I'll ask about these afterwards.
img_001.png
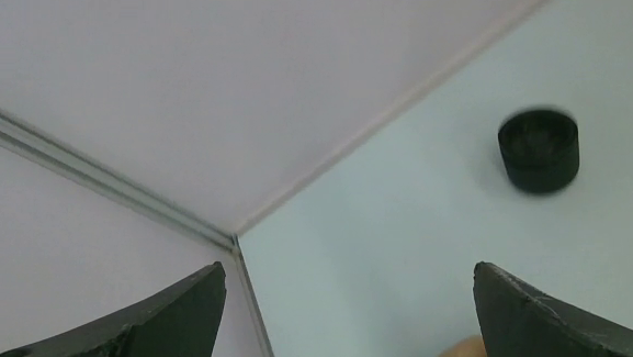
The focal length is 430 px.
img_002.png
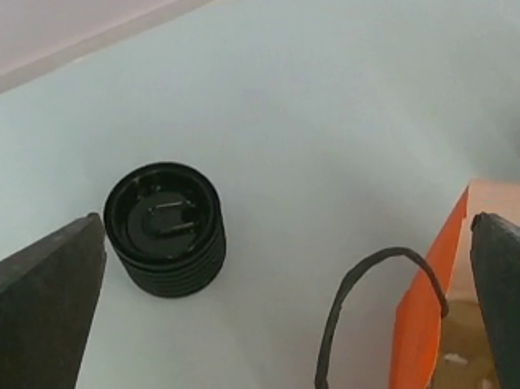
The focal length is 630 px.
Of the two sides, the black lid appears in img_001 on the right.
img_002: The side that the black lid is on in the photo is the left.
